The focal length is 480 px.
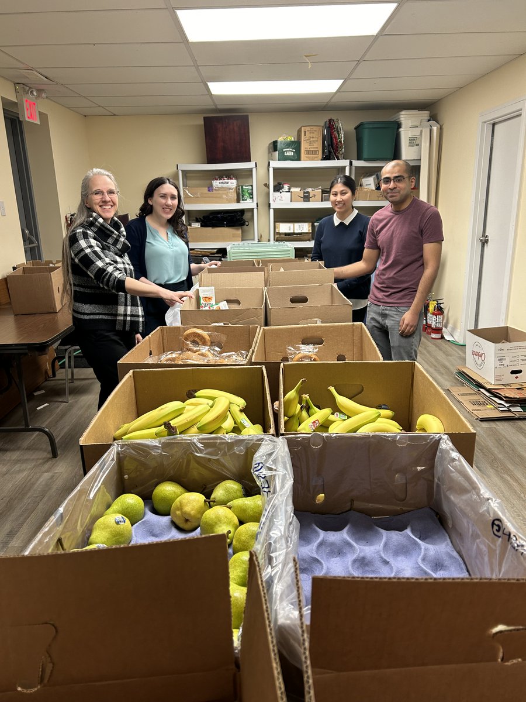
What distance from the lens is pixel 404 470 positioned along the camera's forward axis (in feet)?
3.84

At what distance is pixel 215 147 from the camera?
591cm

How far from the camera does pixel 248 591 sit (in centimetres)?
65

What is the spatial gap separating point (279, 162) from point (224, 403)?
16.4ft

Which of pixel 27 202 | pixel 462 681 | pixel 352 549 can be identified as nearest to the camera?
pixel 462 681

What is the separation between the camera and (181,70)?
3945 mm

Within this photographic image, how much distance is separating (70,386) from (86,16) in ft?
8.69

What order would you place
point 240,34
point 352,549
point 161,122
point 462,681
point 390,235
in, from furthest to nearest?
point 161,122 → point 240,34 → point 390,235 → point 352,549 → point 462,681

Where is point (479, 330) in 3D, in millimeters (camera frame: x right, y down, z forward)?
(1755, -163, 3877)

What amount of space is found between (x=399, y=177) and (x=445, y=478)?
178 centimetres

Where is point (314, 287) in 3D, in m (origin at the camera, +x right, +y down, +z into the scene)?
(0.29, -0.36, 2.73)

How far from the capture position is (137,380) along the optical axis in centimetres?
158

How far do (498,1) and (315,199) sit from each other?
3.35 m

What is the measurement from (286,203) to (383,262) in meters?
3.55

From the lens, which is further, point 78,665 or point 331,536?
point 331,536

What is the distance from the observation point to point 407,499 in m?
1.18

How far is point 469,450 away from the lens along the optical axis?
1.15 m

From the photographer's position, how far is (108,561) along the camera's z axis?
2.11 ft

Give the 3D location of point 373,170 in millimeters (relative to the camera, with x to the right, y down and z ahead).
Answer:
(1440, -2345, 6223)

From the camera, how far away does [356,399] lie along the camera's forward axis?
161 cm

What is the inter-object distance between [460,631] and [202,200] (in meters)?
5.84

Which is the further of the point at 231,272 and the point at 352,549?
the point at 231,272

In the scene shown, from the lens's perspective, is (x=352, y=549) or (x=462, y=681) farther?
(x=352, y=549)
